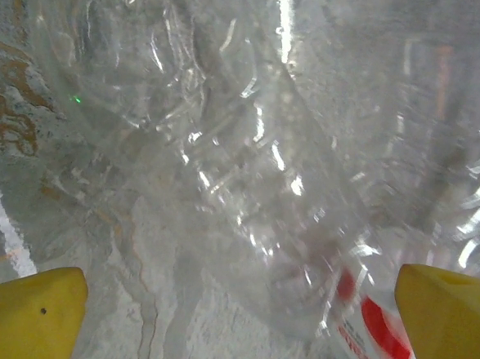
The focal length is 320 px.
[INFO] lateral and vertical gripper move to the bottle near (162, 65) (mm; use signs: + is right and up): [-27, 55]
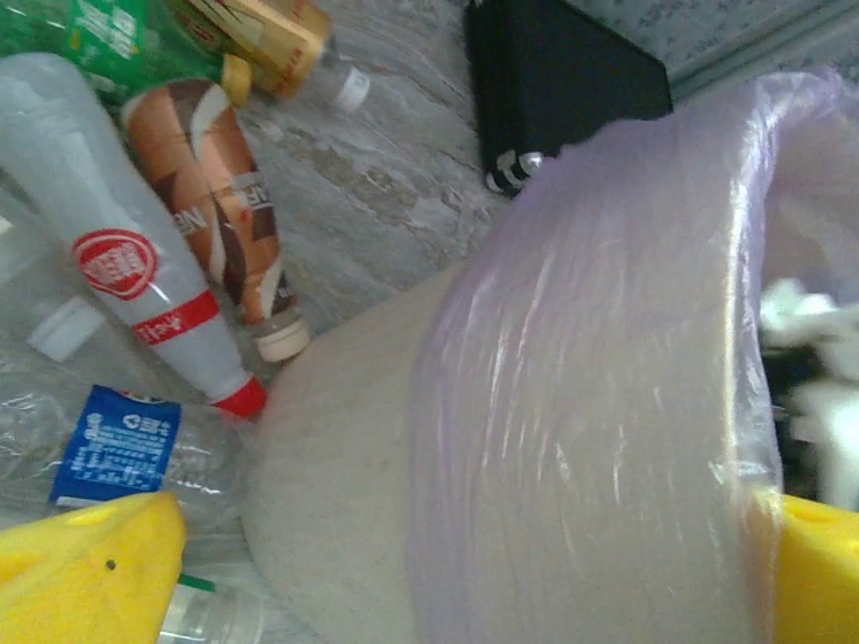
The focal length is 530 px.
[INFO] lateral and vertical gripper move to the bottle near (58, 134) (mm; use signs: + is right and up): [-182, 46]
